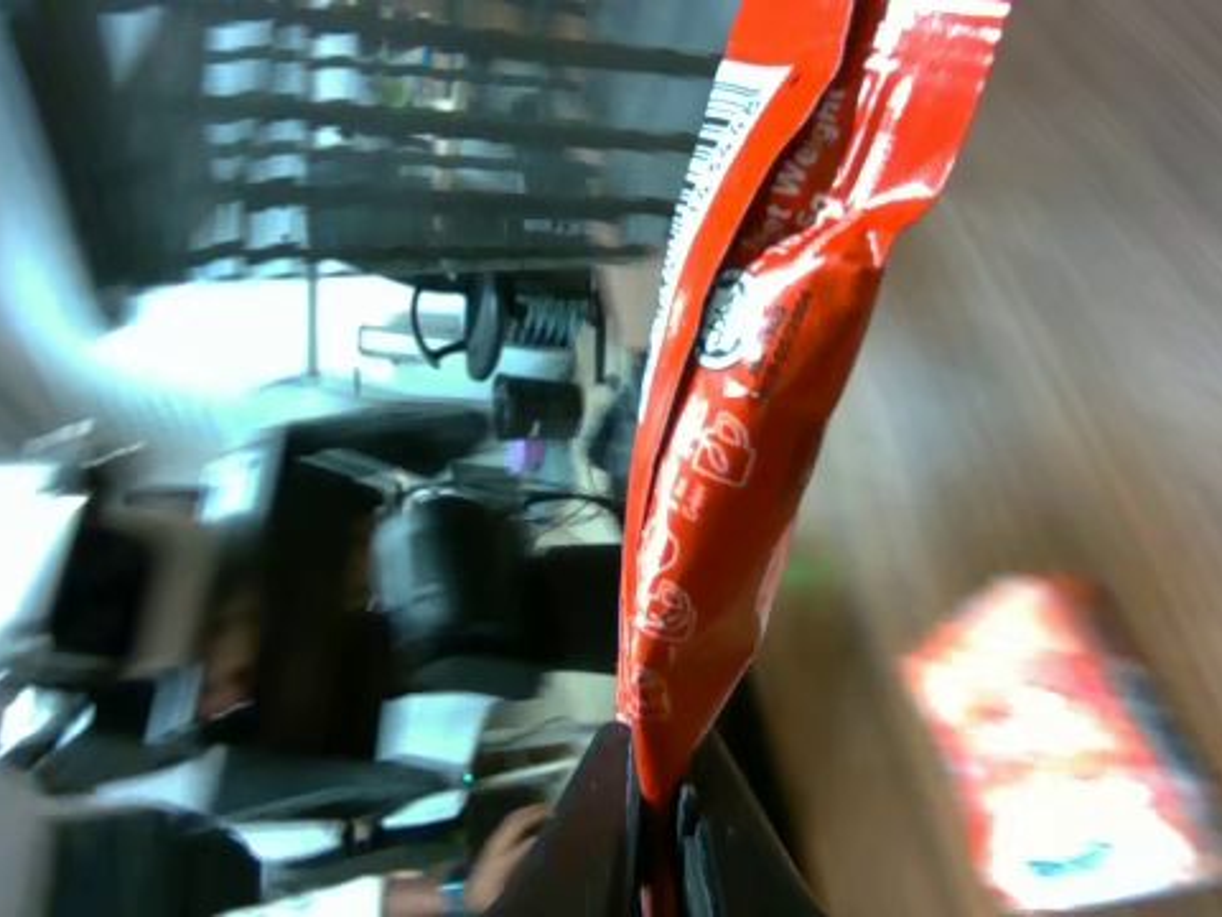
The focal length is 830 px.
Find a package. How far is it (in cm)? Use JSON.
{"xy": [1101, 829], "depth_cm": 18.4}
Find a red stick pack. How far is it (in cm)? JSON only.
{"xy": [828, 151], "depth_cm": 7.5}
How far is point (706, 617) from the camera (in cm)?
7.7
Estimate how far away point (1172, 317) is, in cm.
20.1
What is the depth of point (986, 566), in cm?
25.7
